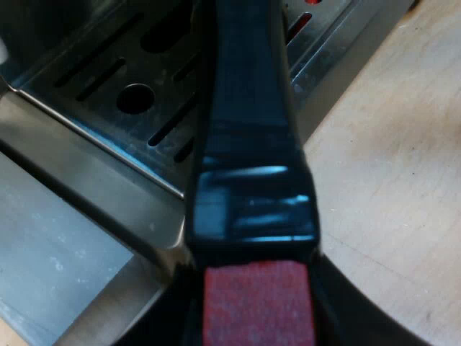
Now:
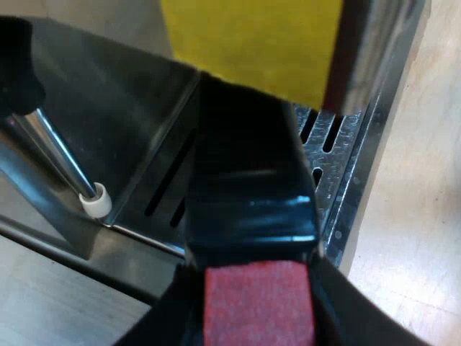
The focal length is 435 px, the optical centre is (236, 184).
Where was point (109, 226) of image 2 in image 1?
[15, 90]
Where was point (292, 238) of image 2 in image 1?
moved
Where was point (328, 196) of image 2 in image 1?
hidden
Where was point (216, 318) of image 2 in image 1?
moved
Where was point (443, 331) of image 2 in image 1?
[376, 287]
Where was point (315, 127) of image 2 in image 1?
hidden
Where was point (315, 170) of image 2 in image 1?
hidden
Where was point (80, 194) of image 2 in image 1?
out of view
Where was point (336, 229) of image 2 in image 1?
hidden
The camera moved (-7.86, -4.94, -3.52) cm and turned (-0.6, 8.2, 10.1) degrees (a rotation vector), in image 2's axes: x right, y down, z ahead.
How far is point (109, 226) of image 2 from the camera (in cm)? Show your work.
Match in image 1: (15, 90)
Lens distortion: small
Corrected for the turn = (15, 90) rotated by (0.6, -8.2, -10.1) degrees = (-86, 126)
Disparity in x = -86 - 109 = -195 px
Pixels from centre = -86 - 236 = -322 px
Depth = (focal length * move right - pixels from centre * move ahead) / disparity = (435 * (-7.86) - (-322) * (-3.52)) / (-195) = (-3419.1 - 1133.44) / (-195) = -4552.54 / (-195) = 23.3 cm
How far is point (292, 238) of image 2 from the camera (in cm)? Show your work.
Match in image 1: it moved, so can't triangulate
Depth by eye: about 8.0 cm
